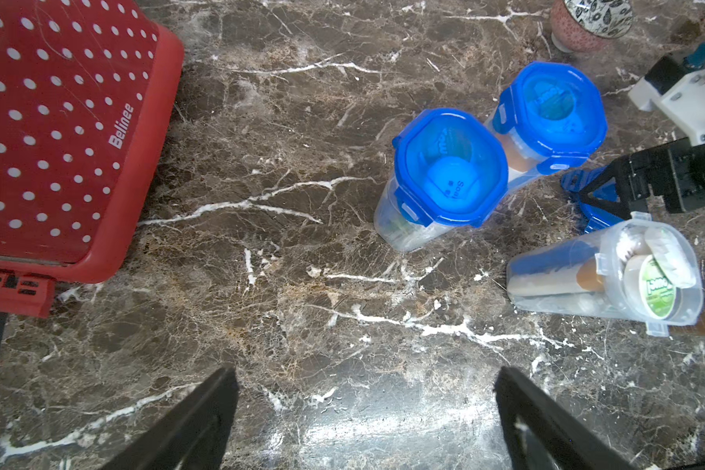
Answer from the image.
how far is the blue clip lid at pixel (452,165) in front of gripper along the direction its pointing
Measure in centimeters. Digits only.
12.6

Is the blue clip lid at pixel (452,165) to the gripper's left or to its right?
right

